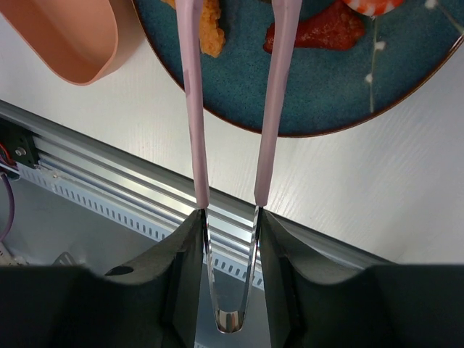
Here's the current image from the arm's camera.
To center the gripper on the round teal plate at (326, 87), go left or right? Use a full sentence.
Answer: The side of the gripper that the round teal plate at (326, 87) is on is the right.
